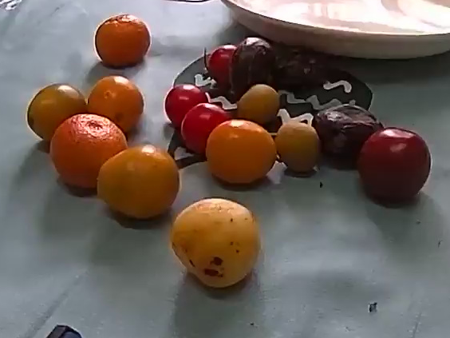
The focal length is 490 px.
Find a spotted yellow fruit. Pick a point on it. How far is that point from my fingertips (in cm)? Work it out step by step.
Where the fingertips would meet: pixel (299, 323), depth ≈ 12.9 cm
Spotted yellow fruit: pixel (215, 243), depth ≈ 19.9 cm
Forward = object depth − fingertip depth = 19.9 − 12.9 = 7.0 cm
Right of the fingertips ≈ -3.4 cm
Down from the fingertips ≈ -1.4 cm
Total distance = √(forward² + right² + down²) = √(7.0² + (-3.4)² + (-1.4)²) = 7.9 cm
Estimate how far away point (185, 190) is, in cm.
26.2
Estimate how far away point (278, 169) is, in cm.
28.2
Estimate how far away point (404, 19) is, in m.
0.46
